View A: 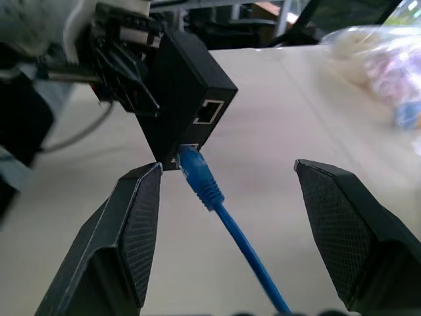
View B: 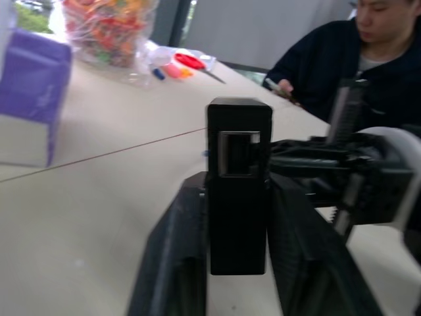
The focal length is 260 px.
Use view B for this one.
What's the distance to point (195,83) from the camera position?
Around 58.0 cm.
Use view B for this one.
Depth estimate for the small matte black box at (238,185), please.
Around 8.5 cm.
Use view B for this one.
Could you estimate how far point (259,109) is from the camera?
Around 8.5 cm.
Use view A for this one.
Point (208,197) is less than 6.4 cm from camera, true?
No.
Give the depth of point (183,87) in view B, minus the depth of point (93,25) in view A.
37.3 cm.
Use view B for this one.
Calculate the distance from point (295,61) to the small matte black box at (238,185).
Around 99.7 cm.
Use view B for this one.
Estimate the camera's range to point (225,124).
Around 8.5 cm.
